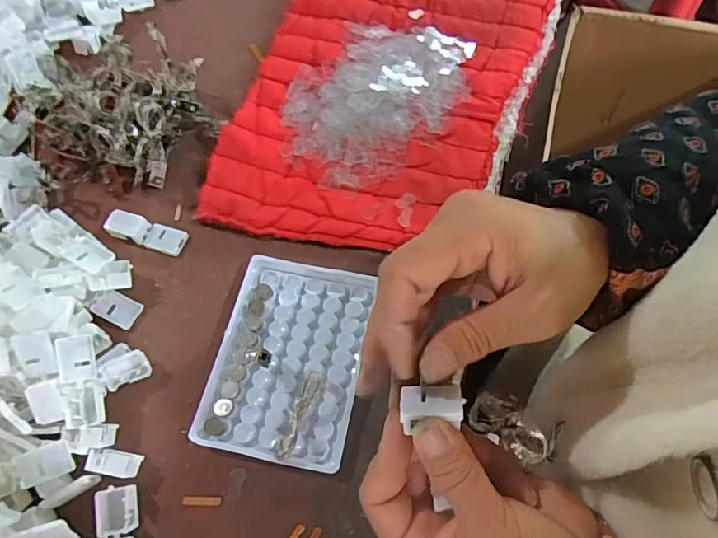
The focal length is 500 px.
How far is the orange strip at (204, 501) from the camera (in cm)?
29.5
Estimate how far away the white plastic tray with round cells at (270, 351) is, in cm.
32.3
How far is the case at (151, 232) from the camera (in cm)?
35.7
